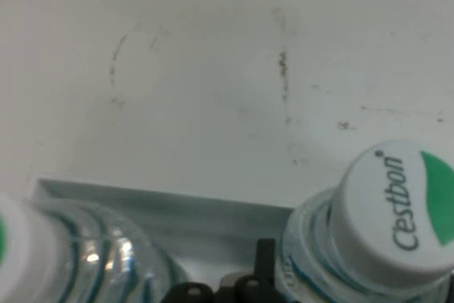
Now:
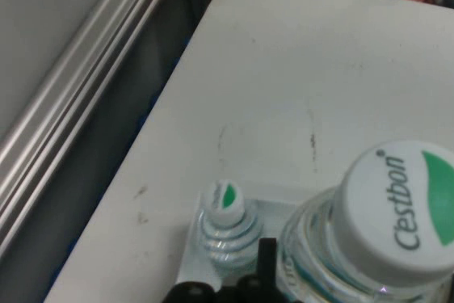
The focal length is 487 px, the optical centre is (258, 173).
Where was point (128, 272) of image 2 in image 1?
out of view
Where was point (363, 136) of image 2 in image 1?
[373, 58]
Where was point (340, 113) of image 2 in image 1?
[332, 16]
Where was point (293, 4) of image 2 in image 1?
out of view
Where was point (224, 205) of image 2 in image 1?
out of view
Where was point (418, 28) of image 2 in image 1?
out of view
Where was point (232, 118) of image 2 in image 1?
[138, 23]
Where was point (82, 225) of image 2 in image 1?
out of view
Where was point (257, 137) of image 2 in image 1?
[182, 59]
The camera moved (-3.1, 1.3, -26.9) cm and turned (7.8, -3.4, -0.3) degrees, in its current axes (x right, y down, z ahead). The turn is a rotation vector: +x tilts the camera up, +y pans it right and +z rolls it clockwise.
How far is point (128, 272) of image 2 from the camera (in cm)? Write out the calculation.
Same point in image 1: out of view, so can't triangulate
Estimated depth: about 54.9 cm
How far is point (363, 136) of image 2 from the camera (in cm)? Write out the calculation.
Same point in image 1: (373, 58)
Lens distortion: small
With the camera's turn undone = (373, 58) rotated by (-7.8, 3.4, 0.3) degrees = (401, 126)
Shift in x = 401 - 363 = 38 px
Pixels from centre = 401 - 258 = 143 px
Depth = (focal length * move right - pixels from centre * move ahead) / shift = (487 * (-3.1) - 143 * (-26.9)) / 38 = (-1509.7 - (-3846.7)) / 38 = 2337 / 38 = 61.5 cm
